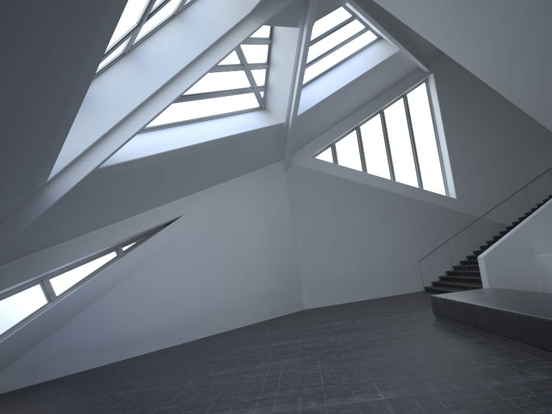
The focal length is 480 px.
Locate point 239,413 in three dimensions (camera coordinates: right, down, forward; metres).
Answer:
(-0.44, 2.48, 5.75)

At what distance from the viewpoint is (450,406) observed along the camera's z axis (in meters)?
4.95

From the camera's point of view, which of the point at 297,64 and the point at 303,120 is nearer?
the point at 297,64

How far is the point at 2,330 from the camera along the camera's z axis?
1016 cm

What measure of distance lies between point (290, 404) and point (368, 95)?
1662 cm

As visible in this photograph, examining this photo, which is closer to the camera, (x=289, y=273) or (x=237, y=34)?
(x=237, y=34)

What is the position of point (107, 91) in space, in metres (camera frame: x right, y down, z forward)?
(-3.62, -2.48, 10.25)

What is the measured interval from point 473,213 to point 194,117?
1323cm

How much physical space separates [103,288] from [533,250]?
12.0m

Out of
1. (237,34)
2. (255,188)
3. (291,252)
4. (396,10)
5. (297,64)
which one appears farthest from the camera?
(291,252)

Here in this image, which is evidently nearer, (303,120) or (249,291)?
(249,291)

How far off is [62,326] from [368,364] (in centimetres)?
683

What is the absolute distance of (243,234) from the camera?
16.4m

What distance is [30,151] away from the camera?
19.6 feet

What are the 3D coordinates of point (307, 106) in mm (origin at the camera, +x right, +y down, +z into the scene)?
(1200, -3825, 18188)

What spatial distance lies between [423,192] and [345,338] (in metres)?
12.0

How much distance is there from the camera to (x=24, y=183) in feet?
24.8

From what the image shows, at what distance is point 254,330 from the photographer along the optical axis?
550 inches

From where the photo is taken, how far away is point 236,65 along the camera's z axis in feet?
48.9

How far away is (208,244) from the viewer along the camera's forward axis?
48.7 ft

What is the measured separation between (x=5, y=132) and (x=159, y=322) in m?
9.12

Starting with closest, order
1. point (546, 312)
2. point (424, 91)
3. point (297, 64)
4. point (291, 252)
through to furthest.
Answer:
point (546, 312) → point (297, 64) → point (291, 252) → point (424, 91)

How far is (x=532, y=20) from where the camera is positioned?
10044mm
